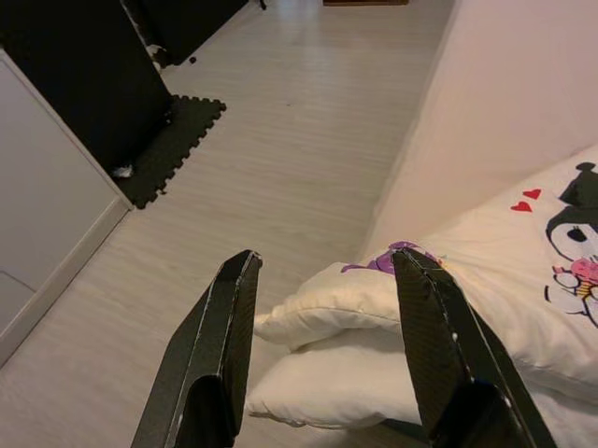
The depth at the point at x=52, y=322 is 110.4 centimeters.
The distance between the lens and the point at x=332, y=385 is 37.3 centimeters.
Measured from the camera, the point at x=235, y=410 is 7.7 centimeters away.
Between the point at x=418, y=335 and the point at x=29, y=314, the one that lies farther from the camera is the point at x=29, y=314.
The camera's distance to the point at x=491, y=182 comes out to 53.2 centimeters.
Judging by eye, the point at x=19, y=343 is 108.5 centimeters from the camera.
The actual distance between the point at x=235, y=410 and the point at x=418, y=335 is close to 4.5 centimeters.
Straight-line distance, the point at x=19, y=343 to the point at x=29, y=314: 8.3 centimeters.
